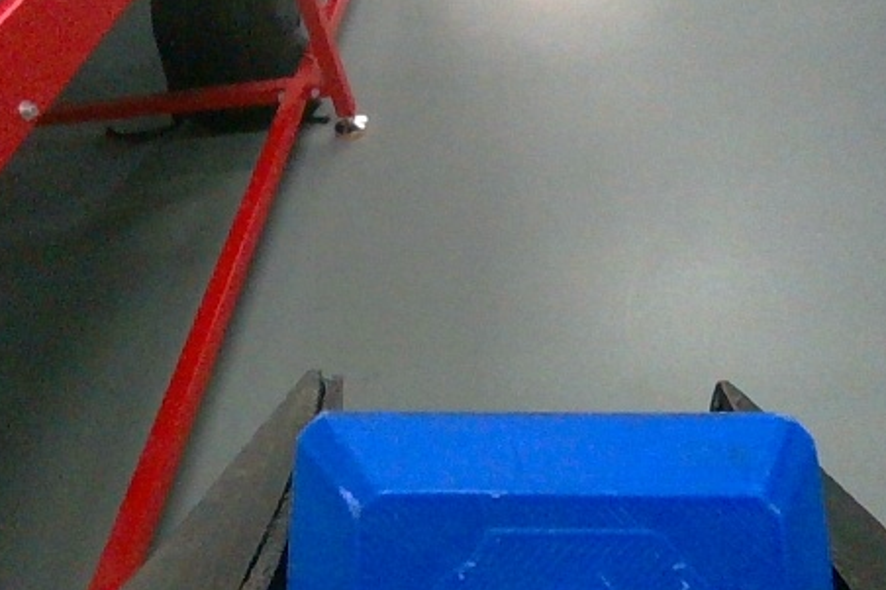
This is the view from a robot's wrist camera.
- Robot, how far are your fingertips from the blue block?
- about 4.1 cm
